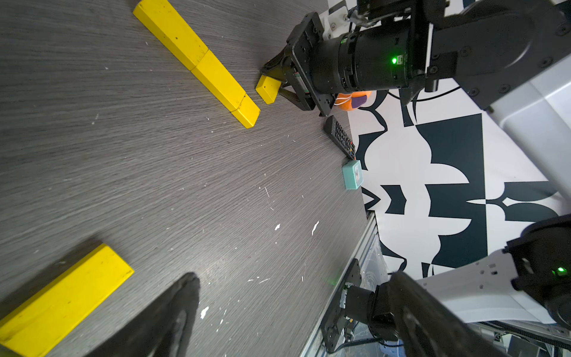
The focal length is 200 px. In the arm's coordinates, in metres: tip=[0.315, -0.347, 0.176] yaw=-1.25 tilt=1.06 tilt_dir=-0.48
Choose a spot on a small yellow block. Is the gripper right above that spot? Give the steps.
Small yellow block: pixel (268, 84)
Where the gripper would land: (160, 249)
Error right in the image ≈ 0.115 m
Error up in the image ≈ 0.209 m
Image right, in the arm's axes = (cos(yaw), sin(yaw)) = (cos(-1.25), sin(-1.25)) = (0.315, -0.949)
Image up, in the arm's axes = (-sin(yaw), cos(yaw)) = (0.949, 0.315)
Move = error right · image right + error up · image up = 0.115 · (0.315, -0.949) + 0.209 · (0.949, 0.315) = (0.235, -0.043) m
Goal = tip + move = (0.315, -0.347) + (0.235, -0.043) = (0.550, -0.390) m
Length of the move = √(0.235² + (-0.043)²) = 0.239 m
Lined up (within 0.02 m)? 0.239 ≥ 0.02, so no
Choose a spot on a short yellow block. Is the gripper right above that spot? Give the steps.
Short yellow block: pixel (211, 72)
Where the gripper would land: (160, 249)
Error right in the image ≈ 0.024 m
Error up in the image ≈ 0.177 m
Image right, in the arm's axes = (cos(yaw), sin(yaw)) = (cos(-1.25), sin(-1.25)) = (0.315, -0.949)
Image up, in the arm's axes = (-sin(yaw), cos(yaw)) = (0.949, 0.315)
Move = error right · image right + error up · image up = 0.024 · (0.315, -0.949) + 0.177 · (0.949, 0.315) = (0.176, 0.033) m
Goal = tip + move = (0.315, -0.347) + (0.176, 0.033) = (0.491, -0.314) m
Length of the move = √(0.176² + 0.033²) = 0.179 m
Lined up (within 0.02 m)? 0.179 ≥ 0.02, so no
